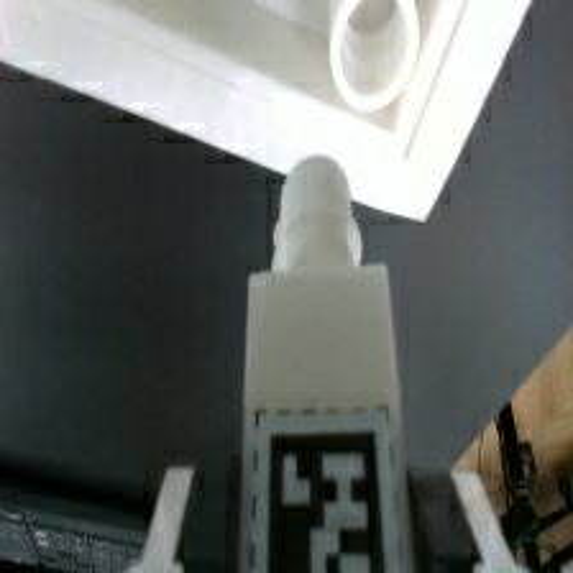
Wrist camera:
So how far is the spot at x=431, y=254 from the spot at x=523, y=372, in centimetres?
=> Around 12.0 cm, point to point.
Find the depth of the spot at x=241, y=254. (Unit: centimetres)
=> Close to 25.8 cm.
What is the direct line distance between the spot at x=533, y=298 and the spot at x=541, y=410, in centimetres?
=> Best guess: 183.5 cm.
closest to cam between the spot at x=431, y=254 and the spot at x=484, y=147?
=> It's the spot at x=484, y=147.
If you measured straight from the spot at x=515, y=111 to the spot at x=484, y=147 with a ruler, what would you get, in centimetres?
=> Approximately 1.7 cm.
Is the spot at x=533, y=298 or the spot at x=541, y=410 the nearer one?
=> That's the spot at x=533, y=298.
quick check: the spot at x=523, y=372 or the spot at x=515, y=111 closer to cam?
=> The spot at x=515, y=111 is closest.
